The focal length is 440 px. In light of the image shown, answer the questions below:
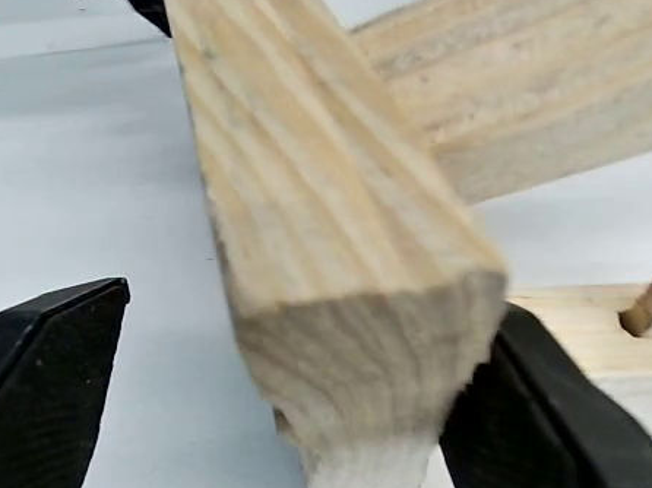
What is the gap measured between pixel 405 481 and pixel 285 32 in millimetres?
94

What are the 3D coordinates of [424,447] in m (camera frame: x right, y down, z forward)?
(0.018, 0.038, 0.083)

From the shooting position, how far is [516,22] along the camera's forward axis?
0.07 meters

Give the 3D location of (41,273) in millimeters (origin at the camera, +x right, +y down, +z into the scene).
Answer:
(-144, 15, 210)

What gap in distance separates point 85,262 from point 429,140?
0.673ft

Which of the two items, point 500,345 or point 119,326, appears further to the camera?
point 119,326

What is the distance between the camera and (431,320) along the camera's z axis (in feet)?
0.18

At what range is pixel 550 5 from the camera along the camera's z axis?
7.0cm

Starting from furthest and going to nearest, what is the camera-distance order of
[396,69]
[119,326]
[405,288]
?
[119,326] > [396,69] > [405,288]

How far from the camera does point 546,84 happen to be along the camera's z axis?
0.07 m

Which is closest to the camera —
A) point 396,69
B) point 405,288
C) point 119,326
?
point 405,288

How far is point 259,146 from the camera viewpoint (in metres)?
0.06

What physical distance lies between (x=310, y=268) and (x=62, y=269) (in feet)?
0.68

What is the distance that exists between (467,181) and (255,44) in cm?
3.8

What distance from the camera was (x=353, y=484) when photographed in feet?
0.30

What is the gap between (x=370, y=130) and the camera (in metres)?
0.06

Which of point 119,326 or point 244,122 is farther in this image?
point 119,326

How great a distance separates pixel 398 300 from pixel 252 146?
0.092 ft

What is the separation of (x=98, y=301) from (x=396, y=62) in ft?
0.23

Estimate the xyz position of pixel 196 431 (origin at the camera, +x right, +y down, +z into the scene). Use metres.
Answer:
(-0.049, 0.072, 0.162)

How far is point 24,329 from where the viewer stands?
0.200 feet

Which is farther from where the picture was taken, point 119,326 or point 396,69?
point 119,326

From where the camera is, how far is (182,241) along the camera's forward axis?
8.82 inches
